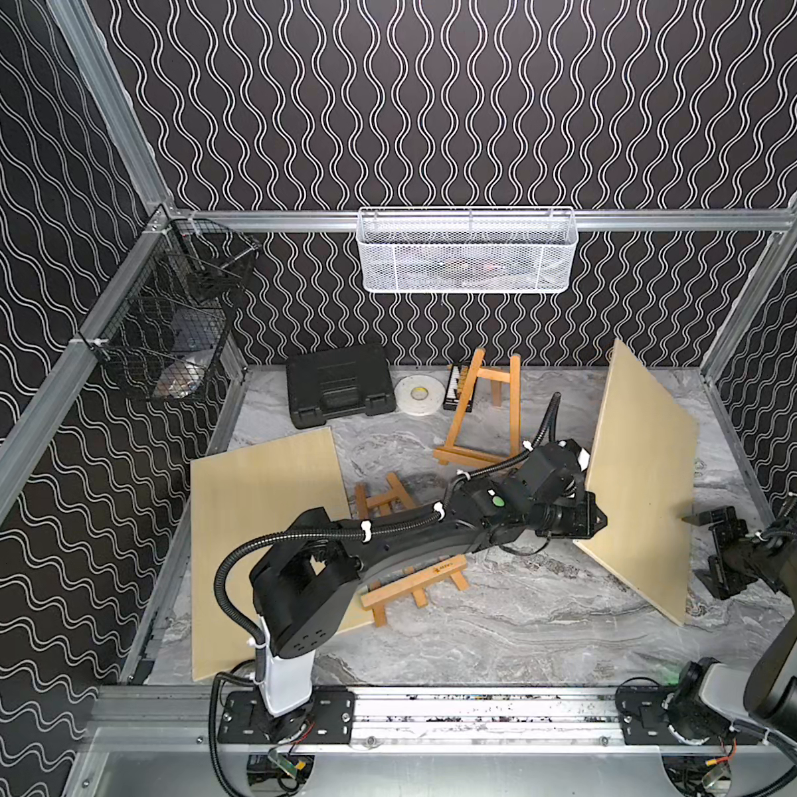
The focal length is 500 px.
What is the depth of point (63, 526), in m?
0.699
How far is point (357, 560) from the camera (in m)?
0.478
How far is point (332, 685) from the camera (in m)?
0.799
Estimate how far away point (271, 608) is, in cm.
48.3
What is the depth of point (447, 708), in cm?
78.0
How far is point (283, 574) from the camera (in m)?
0.501
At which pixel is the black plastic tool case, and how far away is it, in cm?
(322, 386), 113.3 cm
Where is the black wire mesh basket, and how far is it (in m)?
(166, 325), 0.958 m
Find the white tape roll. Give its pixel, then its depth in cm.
(416, 394), 117.3 cm
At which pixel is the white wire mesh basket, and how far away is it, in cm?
(483, 244), 61.2 cm
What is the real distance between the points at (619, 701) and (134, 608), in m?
0.839
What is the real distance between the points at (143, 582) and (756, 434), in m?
1.273
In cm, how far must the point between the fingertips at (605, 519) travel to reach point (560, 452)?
20.7
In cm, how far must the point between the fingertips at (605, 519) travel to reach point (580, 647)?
23.0
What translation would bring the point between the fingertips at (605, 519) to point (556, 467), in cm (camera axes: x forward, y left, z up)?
-17.4, 11.5, 9.7
